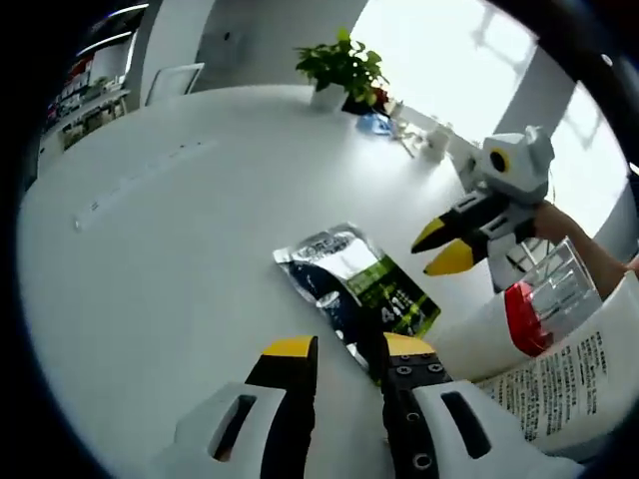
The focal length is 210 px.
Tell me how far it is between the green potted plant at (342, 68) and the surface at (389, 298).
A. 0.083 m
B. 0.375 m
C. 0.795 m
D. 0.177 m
C. 0.795 m
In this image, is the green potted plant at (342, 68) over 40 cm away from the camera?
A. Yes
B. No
A. Yes
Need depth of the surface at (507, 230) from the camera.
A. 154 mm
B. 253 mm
A. 154 mm
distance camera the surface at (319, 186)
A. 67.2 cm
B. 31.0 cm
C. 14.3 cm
B. 31.0 cm
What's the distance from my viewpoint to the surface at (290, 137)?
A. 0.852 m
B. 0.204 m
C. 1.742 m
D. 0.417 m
D. 0.417 m
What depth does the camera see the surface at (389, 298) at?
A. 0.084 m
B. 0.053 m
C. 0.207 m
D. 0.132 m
C. 0.207 m
